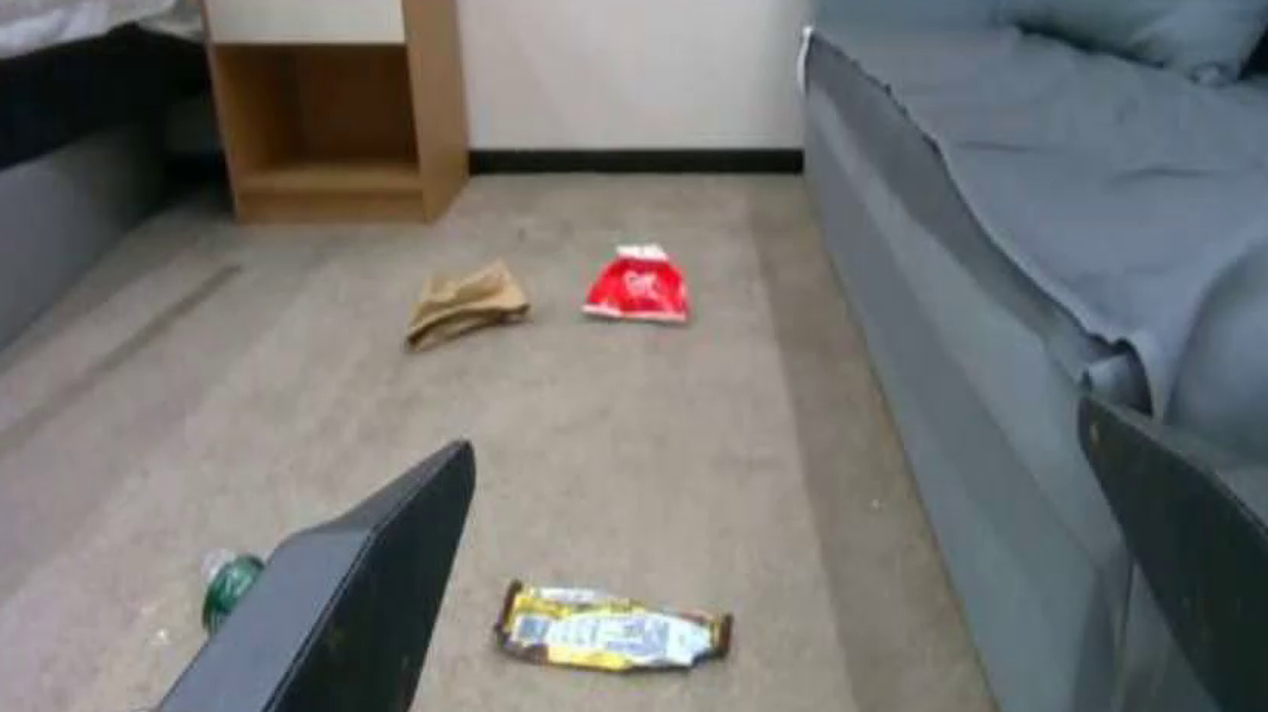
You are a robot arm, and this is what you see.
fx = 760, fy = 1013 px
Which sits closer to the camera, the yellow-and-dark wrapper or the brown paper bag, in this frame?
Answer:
the yellow-and-dark wrapper
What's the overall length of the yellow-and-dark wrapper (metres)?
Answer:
0.208 meters
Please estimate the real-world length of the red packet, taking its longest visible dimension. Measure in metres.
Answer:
0.144 meters
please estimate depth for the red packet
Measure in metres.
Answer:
1.203 meters
